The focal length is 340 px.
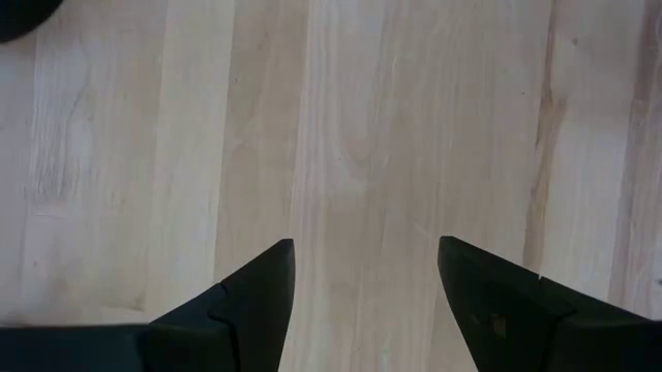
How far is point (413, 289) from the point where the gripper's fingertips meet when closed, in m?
0.10

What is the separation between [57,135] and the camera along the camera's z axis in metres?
0.23

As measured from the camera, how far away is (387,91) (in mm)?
200

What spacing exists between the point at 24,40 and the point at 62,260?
0.505 feet

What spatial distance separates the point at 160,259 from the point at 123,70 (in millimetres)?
128

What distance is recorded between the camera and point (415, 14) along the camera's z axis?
0.647 ft

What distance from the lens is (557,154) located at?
0.619ft

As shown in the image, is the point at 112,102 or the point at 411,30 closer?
the point at 411,30

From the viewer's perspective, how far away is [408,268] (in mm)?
200

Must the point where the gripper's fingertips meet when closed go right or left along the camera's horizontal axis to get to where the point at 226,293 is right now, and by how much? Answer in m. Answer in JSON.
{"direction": "left", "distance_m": 0.032}

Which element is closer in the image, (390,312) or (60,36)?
(390,312)

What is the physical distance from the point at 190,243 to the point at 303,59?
0.450 feet

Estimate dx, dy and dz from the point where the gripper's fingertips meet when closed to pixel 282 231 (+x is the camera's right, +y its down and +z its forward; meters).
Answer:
(-0.042, 0.007, 0.099)

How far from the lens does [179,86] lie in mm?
216

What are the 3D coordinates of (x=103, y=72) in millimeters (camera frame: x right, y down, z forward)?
(-154, -79, 222)

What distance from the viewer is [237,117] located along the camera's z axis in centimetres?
21.1

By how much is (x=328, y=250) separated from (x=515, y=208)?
0.11m

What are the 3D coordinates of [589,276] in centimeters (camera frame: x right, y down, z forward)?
(14.4, 4.9, 18.7)

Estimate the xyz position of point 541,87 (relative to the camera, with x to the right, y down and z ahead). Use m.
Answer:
(0.118, -0.059, 0.189)

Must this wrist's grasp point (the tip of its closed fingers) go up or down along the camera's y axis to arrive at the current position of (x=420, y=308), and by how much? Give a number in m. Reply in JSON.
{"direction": "down", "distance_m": 0.052}

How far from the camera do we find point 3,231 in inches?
9.16

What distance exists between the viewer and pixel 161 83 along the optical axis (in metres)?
0.22

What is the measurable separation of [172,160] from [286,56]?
0.10 m

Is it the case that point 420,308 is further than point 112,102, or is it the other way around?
point 112,102

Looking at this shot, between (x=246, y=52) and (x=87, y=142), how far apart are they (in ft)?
0.41
